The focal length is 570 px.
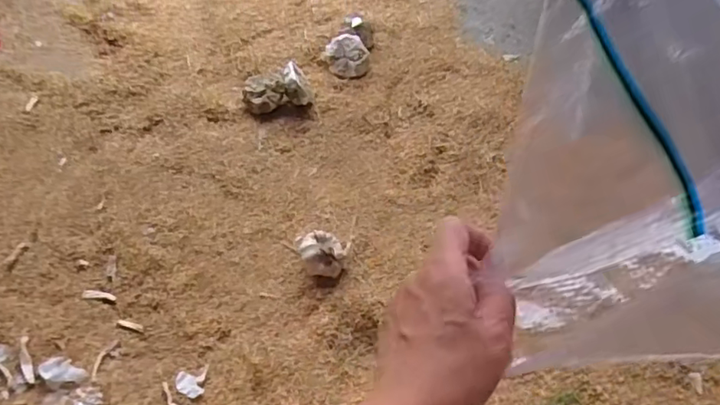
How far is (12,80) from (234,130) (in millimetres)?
430

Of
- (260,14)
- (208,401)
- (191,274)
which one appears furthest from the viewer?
(260,14)

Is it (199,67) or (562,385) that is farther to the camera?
(199,67)

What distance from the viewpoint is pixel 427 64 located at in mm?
1027

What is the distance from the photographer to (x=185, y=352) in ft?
2.39

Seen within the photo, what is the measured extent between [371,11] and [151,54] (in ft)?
1.37

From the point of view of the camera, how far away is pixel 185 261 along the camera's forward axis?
79.7 centimetres

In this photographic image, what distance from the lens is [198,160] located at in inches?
34.71

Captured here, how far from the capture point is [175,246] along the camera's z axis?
806mm

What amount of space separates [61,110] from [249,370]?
553mm

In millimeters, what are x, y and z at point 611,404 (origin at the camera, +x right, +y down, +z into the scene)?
(306, 245, 692)

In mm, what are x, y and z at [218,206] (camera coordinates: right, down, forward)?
(-210, 6, 846)

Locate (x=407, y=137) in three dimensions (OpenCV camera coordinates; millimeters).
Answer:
(78, -106, 930)

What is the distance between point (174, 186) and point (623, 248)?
71.6 centimetres

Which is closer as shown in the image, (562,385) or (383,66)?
(562,385)

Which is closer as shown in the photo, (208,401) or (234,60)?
(208,401)

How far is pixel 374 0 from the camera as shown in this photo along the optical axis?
1.13 metres

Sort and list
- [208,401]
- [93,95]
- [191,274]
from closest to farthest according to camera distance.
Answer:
[208,401], [191,274], [93,95]

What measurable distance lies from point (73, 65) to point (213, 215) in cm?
45.4

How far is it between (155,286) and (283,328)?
0.19 m

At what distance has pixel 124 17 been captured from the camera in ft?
3.53

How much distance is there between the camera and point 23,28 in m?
1.07

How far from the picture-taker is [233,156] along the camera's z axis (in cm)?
89.4
